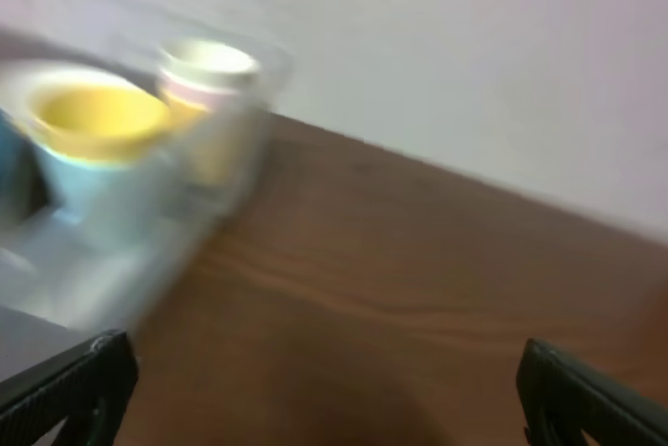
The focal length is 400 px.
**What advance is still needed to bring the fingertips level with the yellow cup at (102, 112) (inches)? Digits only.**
7.7

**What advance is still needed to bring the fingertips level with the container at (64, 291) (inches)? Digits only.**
5.7

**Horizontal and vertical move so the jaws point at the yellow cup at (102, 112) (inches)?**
left 5.7 / up 1.1

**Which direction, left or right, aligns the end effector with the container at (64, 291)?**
left

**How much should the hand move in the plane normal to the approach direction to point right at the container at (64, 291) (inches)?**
left 6.6 / down 3.1

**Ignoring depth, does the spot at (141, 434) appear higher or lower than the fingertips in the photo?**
lower

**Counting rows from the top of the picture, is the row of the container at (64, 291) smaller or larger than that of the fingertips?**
smaller

